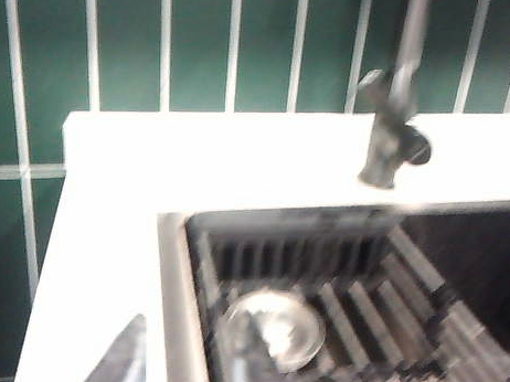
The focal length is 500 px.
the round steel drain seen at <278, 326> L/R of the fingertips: Right
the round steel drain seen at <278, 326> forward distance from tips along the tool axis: 22.8 centimetres
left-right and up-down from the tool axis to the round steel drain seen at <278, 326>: Right by 3.6 centimetres and down by 27.2 centimetres
